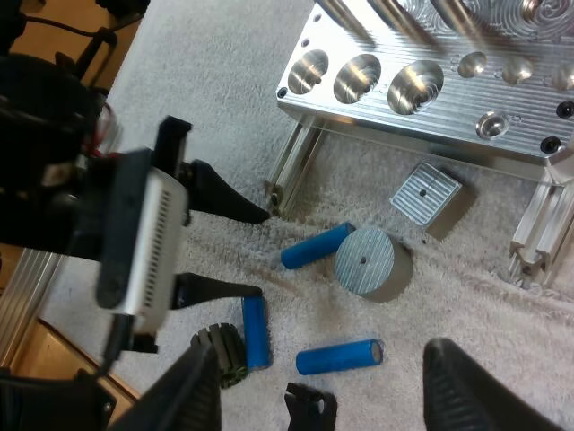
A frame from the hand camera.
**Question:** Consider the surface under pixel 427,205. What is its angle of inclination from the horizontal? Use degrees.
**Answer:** 1

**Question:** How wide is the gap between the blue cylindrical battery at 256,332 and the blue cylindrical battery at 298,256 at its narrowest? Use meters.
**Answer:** 0.04

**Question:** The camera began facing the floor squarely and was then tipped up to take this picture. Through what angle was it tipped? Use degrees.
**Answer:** 43

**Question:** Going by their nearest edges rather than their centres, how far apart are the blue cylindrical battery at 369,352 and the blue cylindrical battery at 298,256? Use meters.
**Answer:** 0.07

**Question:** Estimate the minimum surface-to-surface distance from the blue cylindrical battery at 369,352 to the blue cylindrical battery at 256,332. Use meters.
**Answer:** 0.03

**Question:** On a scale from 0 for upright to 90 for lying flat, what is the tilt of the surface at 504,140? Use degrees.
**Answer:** 88

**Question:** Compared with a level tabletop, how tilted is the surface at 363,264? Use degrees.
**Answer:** 1

